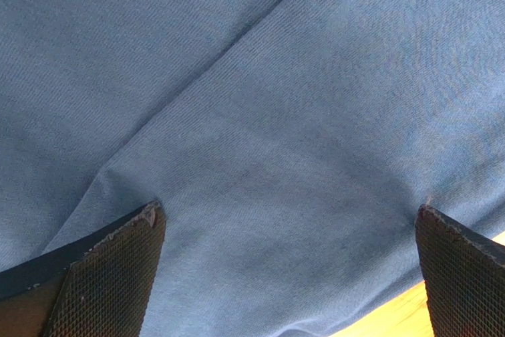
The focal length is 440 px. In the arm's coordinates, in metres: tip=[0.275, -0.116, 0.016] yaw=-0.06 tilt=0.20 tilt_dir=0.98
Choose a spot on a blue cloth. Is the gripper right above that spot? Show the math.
Blue cloth: pixel (298, 73)
Spot straight below the gripper: (287, 207)
Offset right in the image ≈ 0.004 m
Offset up in the image ≈ 0.051 m
Image right, in the arm's axes = (cos(yaw), sin(yaw)) = (cos(-0.06), sin(-0.06)) = (0.998, -0.060)
Image up, in the arm's axes = (-sin(yaw), cos(yaw)) = (0.060, 0.998)
Move = offset right × image right + offset up × image up = 0.004 × (0.998, -0.060) + 0.051 × (0.060, 0.998) = (0.007, 0.051) m
Target = tip + move = (0.275, -0.116) + (0.007, 0.051) = (0.282, -0.065) m
Length of the move = √(0.007² + 0.051²) = 0.051 m
Lined up (within 0.02 m)? 0.051 ≥ 0.02, so no
